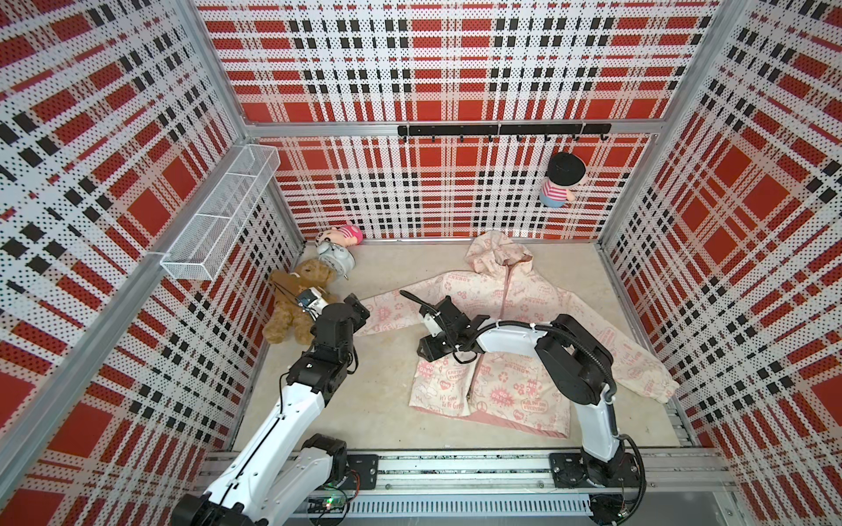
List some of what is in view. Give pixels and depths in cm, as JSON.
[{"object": "black-haired striped doll", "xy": [565, 169], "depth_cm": 94.2}, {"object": "pink plush doll", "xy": [346, 235], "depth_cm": 117.7}, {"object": "white wire mesh basket", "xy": [195, 253], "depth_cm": 69.3}]
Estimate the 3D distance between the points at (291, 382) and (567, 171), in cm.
88.2
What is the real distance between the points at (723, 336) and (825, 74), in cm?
53.6
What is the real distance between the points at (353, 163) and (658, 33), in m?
0.865
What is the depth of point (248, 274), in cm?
96.0
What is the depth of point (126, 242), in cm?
58.7
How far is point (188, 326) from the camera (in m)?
0.724
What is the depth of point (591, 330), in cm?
98.2
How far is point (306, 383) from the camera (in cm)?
53.7
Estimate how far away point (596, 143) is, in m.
0.978
